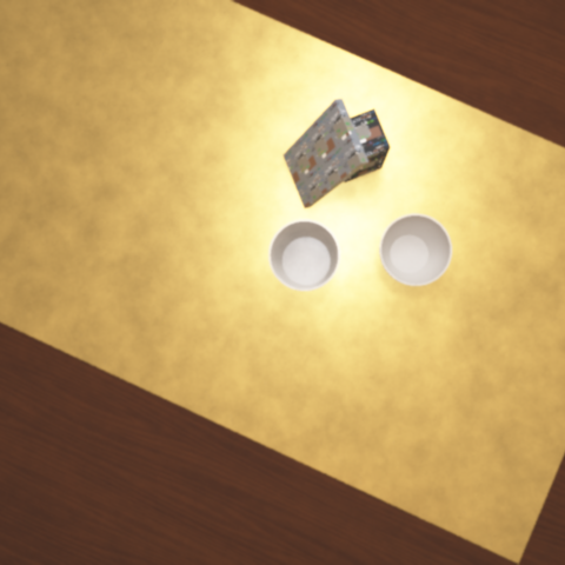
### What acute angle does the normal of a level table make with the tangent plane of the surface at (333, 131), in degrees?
33

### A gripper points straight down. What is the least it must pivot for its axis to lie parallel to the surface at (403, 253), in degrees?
90

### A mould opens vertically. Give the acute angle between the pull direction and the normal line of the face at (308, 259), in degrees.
0

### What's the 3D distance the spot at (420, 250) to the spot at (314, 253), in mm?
206

